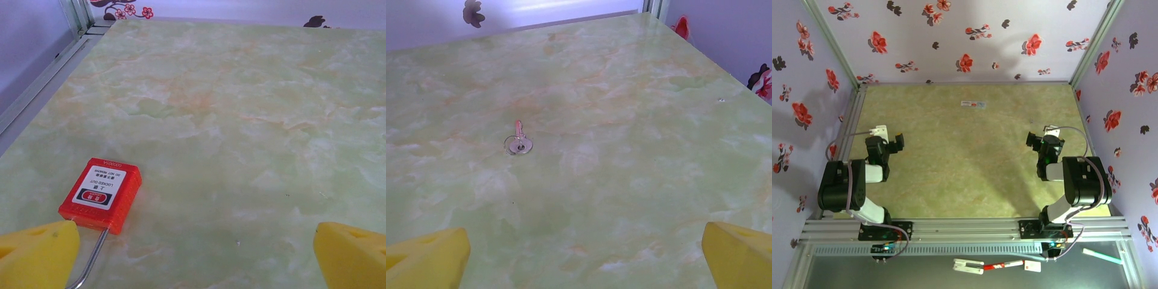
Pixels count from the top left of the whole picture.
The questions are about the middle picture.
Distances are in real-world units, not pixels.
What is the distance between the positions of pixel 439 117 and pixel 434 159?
58 mm

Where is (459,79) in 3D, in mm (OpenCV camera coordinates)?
(-149, -80, 285)

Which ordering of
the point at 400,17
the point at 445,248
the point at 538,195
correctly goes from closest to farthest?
the point at 445,248
the point at 538,195
the point at 400,17

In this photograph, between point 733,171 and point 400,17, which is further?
point 400,17

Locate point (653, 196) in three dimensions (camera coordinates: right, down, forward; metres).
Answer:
(0.054, 0.038, 0.174)

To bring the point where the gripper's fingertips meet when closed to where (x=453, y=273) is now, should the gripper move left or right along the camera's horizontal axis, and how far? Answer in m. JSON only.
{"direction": "left", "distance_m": 0.048}

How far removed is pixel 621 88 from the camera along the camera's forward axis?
0.26 meters

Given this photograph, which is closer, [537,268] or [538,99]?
[537,268]

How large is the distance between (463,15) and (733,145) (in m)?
0.41

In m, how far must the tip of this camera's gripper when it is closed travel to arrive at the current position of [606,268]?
0.07

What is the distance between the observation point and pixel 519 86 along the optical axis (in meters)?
0.27

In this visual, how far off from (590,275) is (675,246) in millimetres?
58

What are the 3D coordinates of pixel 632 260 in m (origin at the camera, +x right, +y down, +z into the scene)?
(0.032, 0.072, 0.145)

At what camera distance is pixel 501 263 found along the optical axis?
0.478 feet

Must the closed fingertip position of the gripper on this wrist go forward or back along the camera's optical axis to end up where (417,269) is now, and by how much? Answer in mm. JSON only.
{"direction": "back", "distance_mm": 25}

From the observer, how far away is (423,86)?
0.914 feet

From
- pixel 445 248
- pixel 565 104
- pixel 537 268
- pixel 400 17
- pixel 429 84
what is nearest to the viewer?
pixel 445 248

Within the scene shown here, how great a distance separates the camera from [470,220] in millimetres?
166

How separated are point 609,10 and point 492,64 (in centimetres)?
24.9

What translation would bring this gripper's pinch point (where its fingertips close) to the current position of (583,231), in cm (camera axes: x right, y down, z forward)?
(0.1, 2.2, 6.5)

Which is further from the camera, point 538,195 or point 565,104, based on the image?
point 565,104

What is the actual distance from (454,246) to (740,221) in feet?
0.56

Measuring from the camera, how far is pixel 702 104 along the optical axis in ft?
0.79

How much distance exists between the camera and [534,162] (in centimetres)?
19.7

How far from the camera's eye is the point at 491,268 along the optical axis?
144 millimetres

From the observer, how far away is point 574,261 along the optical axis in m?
0.14

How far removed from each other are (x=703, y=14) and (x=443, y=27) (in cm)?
40.6
